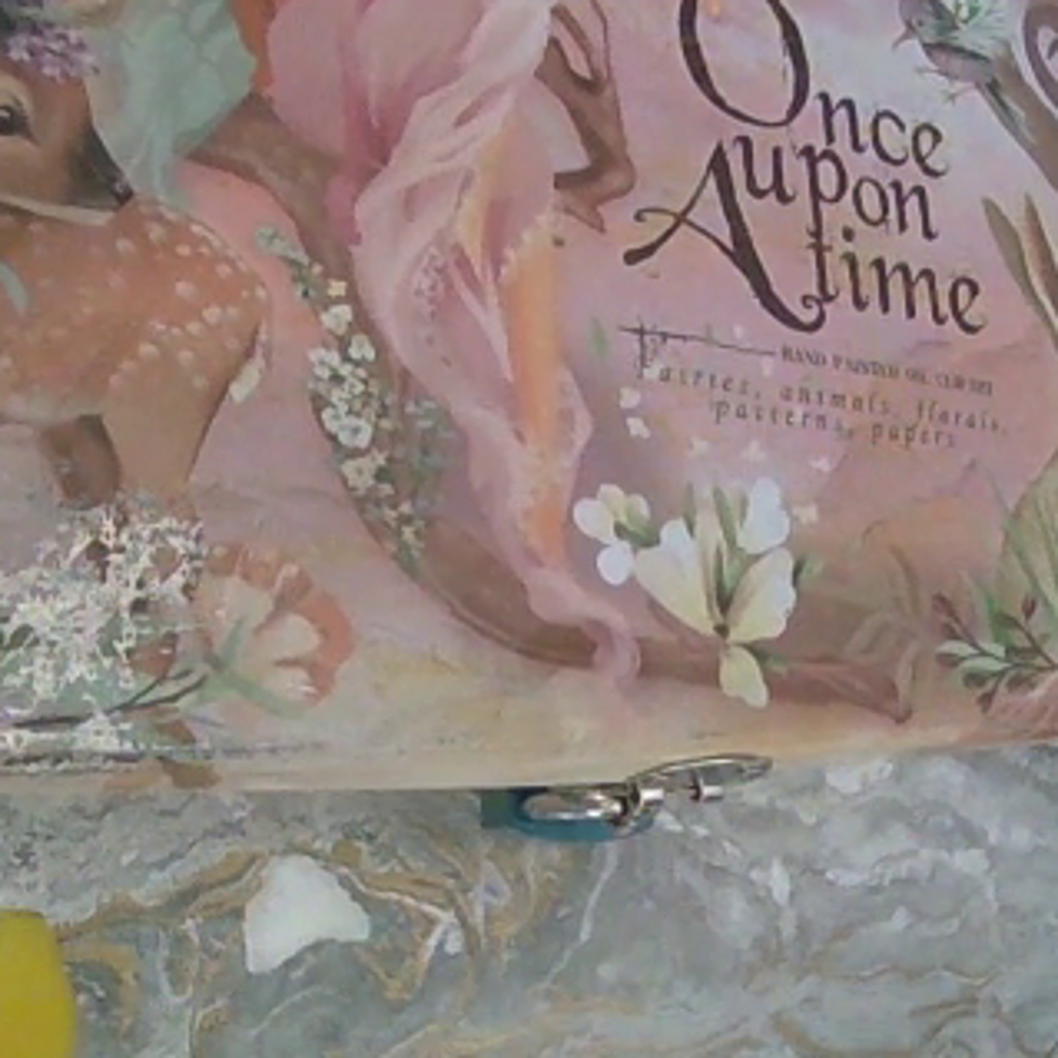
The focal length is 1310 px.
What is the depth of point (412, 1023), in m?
0.226
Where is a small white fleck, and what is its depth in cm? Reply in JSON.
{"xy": [306, 910], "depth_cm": 22.0}
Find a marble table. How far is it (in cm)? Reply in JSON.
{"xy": [933, 1029], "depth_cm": 29.5}
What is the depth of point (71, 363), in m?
0.134
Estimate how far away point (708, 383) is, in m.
0.187
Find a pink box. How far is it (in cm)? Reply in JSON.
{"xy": [439, 233], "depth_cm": 16.5}
